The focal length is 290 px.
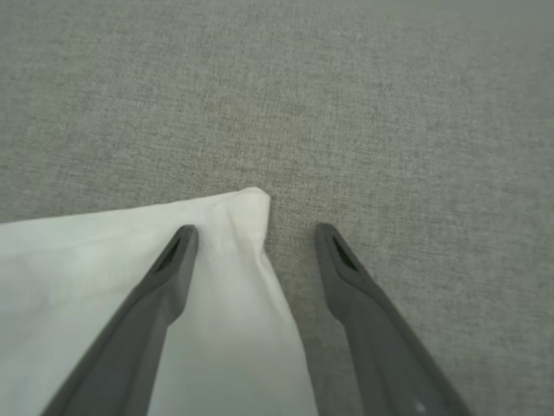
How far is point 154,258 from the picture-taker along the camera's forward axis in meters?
0.10

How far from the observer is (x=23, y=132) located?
10.0cm

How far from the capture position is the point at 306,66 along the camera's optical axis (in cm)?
12.6

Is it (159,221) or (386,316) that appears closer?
(386,316)

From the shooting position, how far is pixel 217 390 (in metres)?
0.09

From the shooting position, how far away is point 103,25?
120mm

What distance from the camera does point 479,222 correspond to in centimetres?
11.4

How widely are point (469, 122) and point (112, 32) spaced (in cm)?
15.4

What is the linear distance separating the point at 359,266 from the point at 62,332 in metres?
0.09

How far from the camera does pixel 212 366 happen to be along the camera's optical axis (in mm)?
90

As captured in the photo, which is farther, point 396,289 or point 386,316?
point 396,289

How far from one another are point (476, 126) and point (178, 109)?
11.9 cm

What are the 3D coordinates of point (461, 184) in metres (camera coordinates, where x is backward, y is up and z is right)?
(-0.118, 0.009, 0.068)

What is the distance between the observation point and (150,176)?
0.10 m

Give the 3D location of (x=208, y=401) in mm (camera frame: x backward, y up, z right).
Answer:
(-87, -59, -21)

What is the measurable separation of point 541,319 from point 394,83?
4.00 inches

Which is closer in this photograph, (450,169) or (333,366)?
(333,366)
